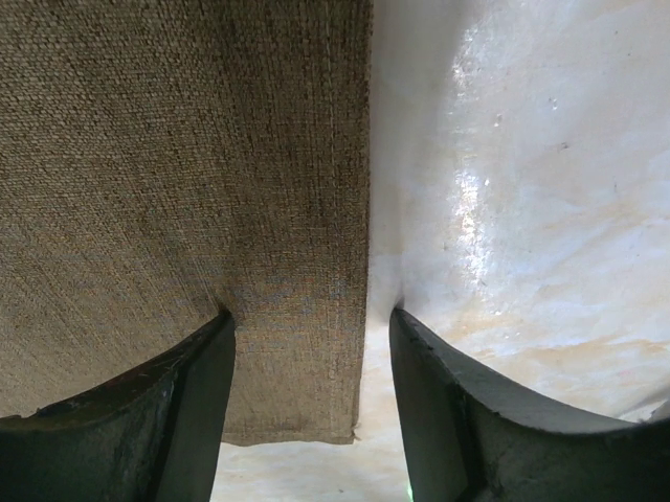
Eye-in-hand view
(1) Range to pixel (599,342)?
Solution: Approximately 16.7 centimeters
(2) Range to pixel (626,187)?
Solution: Approximately 11.1 centimeters
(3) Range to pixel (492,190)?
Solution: Approximately 11.0 centimeters
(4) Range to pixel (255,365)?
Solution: Approximately 16.7 centimeters
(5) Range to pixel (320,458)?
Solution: Approximately 26.2 centimeters
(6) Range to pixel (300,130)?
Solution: Approximately 9.4 centimeters
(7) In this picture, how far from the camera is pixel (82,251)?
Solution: Approximately 11.8 centimeters
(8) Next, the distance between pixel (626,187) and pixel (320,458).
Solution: Approximately 21.8 centimeters
